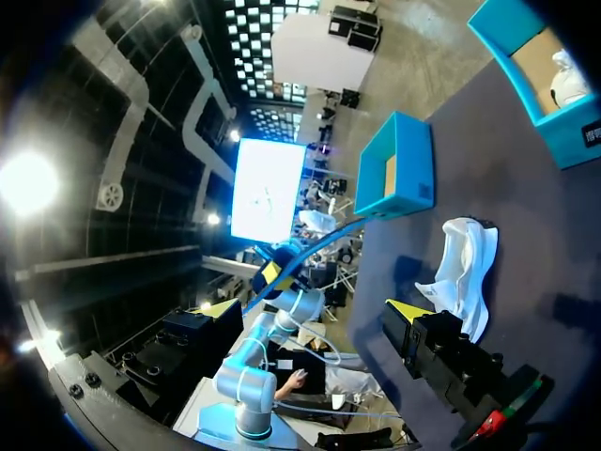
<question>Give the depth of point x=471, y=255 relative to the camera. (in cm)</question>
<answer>25.6 cm</answer>
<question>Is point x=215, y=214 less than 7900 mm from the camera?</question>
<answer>yes</answer>
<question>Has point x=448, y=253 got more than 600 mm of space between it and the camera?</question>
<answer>no</answer>
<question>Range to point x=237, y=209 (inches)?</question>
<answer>74.7 in</answer>
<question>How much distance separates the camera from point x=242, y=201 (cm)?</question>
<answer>187.2 cm</answer>
